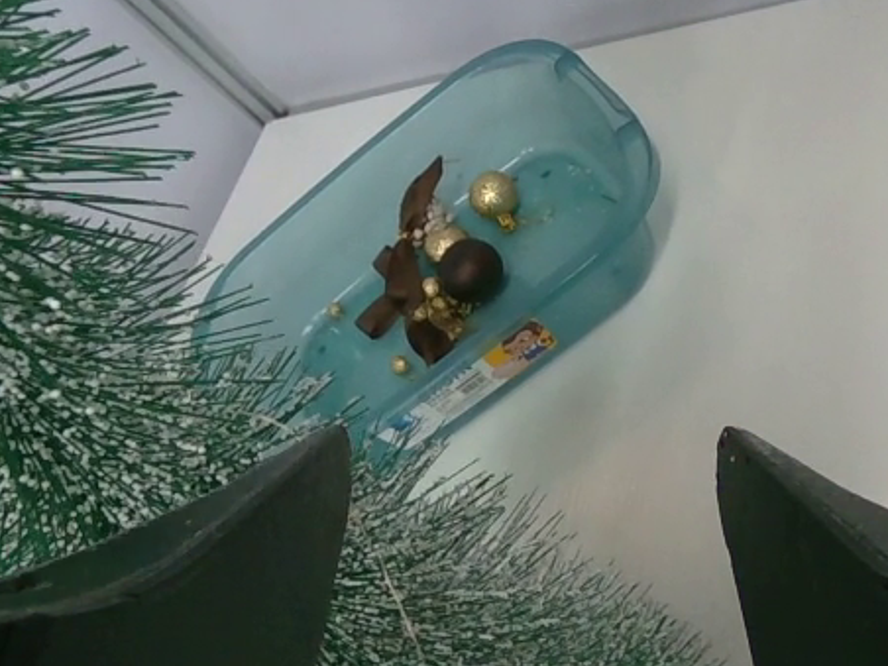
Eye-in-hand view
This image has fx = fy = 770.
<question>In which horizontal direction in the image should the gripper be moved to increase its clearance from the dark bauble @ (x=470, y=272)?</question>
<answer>right</answer>
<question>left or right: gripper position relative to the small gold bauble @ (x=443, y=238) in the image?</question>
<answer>right</answer>
